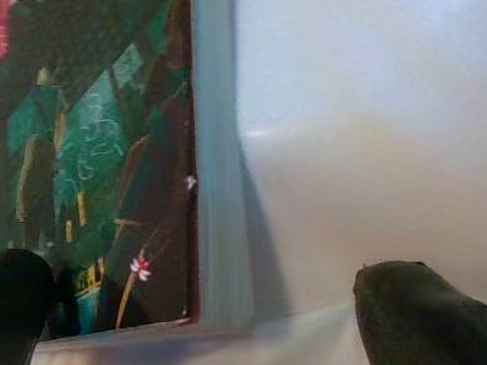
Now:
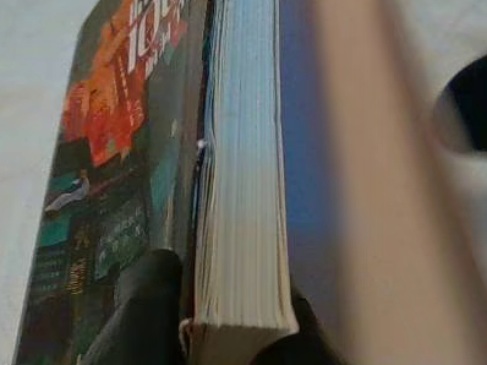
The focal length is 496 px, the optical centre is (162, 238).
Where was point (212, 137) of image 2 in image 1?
moved
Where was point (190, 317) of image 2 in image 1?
on the gripper
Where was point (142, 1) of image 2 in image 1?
out of view
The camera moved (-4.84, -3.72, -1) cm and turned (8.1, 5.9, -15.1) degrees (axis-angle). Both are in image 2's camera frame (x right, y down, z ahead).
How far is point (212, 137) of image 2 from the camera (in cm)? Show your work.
Match in image 1: it moved, so can't triangulate
Estimated depth ≈ 9.0 cm
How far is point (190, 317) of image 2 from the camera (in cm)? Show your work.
Match in image 1: it moves with the camera, so can't triangulate
Estimated depth ≈ 6.8 cm
